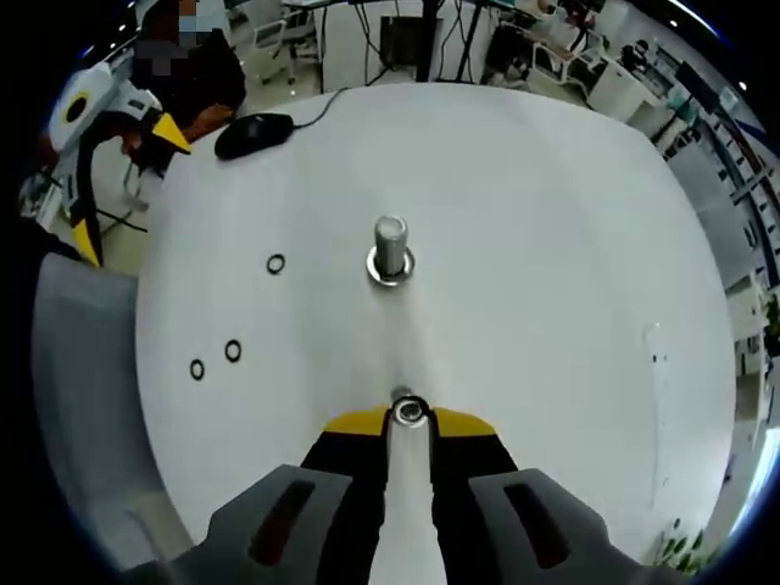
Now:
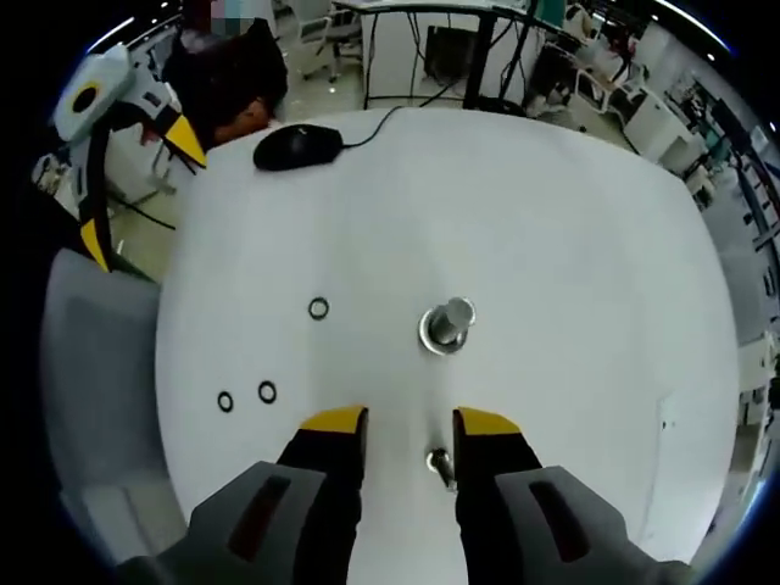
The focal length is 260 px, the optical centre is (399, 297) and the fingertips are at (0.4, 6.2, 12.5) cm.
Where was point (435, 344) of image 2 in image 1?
[384, 276]
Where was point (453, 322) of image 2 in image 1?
[386, 236]
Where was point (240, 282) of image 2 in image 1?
[207, 255]
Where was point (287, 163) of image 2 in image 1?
[245, 149]
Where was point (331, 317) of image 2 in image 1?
[287, 271]
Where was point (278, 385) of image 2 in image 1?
[243, 342]
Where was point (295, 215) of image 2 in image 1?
[254, 190]
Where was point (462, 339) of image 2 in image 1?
[410, 266]
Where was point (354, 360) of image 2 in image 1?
[310, 306]
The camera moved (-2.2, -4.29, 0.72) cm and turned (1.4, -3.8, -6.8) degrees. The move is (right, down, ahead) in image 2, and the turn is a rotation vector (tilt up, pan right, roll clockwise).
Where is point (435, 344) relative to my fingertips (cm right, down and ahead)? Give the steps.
Match in image 1: (384, 276)
Lens distortion: small
Without the rotation = (384, 276) rotated by (-1.4, 3.8, 6.8) degrees = (403, 282)
Parallax in y = 282 - 344 = -62 px
Pixels from centre = 282 - 297 = -15 px
Depth = (focal length · move down - pixels from centre · move ahead) / parallax = (260 · (-4.29) - (-15) · 0.72) / (-62) = (-1115.4 - (-10.8)) / (-62) = -1104.6 / (-62) = 17.8 cm
Right of the camera = (x - centre x) · depth / focal length = (435 - 399) · 17.8 / 260 = 2.5 cm
Down from the camera = (y - centre y) · depth / focal length = (344 - 297) · 17.8 / 260 = 3.2 cm
From the fingertips = (right, down, depth) - fingertips = (2.5, 3.2, 17.8) - (0.4, 6.2, 12.5) = (2.1, -3.0, 5.3) cm
Would the fingertips close on that exact spot? no
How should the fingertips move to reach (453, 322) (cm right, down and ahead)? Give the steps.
Match in image 1: (386, 236)
Lens distortion: small
Without the rotation = (386, 236) rotated by (-1.4, 3.8, 6.8) degrees = (410, 243)
Parallax in y = 243 - 322 = -79 px
Pixels from centre = 243 - 297 = -54 px
Depth = (focal length · move down - pixels from centre · move ahead) / parallax = (260 · (-4.29) - (-54) · 0.72) / (-79) = (-1115.4 - (-38.88)) / (-79) = -1076.52 / (-79) = 13.6 cm
Right of the camera = (x - centre x) · depth / focal length = (453 - 399) · 13.6 / 260 = 2.8 cm
Down from the camera = (y - centre y) · depth / focal length = (322 - 297) · 13.6 / 260 = 1.3 cm
From the fingertips = (right, down, depth) - fingertips = (2.8, 1.3, 13.6) - (0.4, 6.2, 12.5) = (2.4, -4.9, 1.1) cm
Would the fingertips close on that exact spot? no
